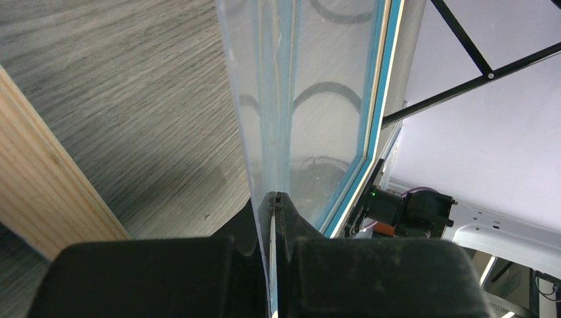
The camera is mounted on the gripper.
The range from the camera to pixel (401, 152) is 0.840 metres.
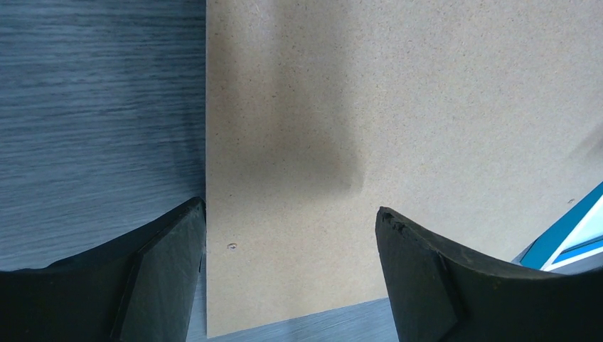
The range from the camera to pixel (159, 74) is 0.114 metres.
